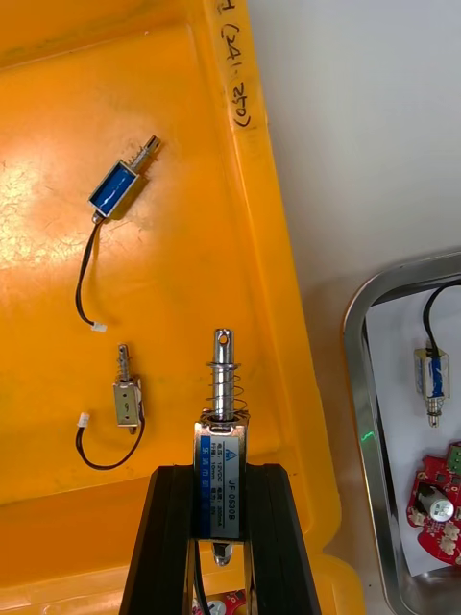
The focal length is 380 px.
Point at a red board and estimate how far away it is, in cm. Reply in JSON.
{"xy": [446, 543], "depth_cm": 25.7}
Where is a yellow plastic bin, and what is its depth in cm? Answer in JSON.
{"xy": [210, 227], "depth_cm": 22.7}
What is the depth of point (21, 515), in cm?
25.6
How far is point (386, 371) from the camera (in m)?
0.245
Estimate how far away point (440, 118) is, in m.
0.215
